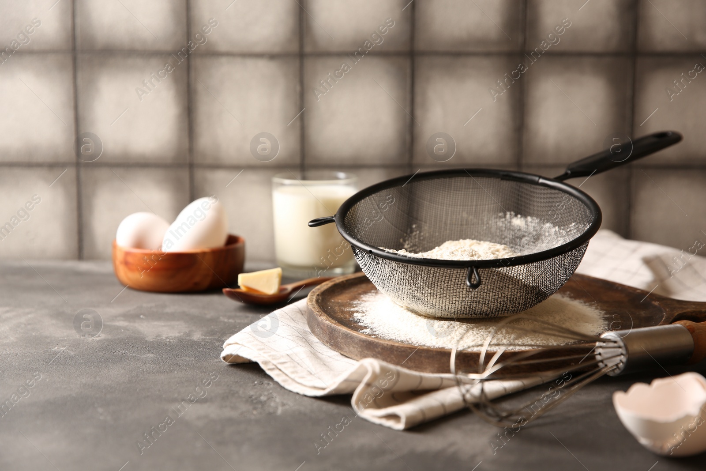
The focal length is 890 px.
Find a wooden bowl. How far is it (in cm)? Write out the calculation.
Pixel: (179, 268)
Edges: (116, 270), (242, 265)
Span in the image = sqrt((242 - 116)**2 + (270 - 265)**2) = 126 px
True span ~ 10.2 cm
Distance from the camera = focal length * true span / span in the image = 890 * 10.2 / 126 = 72.0 cm
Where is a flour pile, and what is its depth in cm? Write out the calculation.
Pixel: (473, 329)
Edges: (354, 318), (606, 325)
Span in the image = sqrt((606 - 354)**2 + (325 - 318)**2) = 252 px
True span ~ 16.6 cm
Distance from the camera = focal length * true span / span in the image = 890 * 16.6 / 252 = 58.6 cm
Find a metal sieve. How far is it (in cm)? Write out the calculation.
Pixel: (478, 216)
Edges: (356, 258), (678, 140)
Span in the image = sqrt((678 - 356)**2 + (258 - 140)**2) = 343 px
True span ~ 25.1 cm
Distance from the camera = focal length * true span / span in the image = 890 * 25.1 / 343 = 65.1 cm
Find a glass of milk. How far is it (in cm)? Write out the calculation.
Pixel: (297, 215)
Edges: (309, 170), (313, 276)
Span in the image = sqrt((313 - 309)**2 + (276 - 170)**2) = 106 px
True span ~ 9.0 cm
Distance from the camera = focal length * true span / span in the image = 890 * 9.0 / 106 = 75.6 cm
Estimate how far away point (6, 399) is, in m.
0.532
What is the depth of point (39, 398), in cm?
53.5
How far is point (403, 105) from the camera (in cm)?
80.8
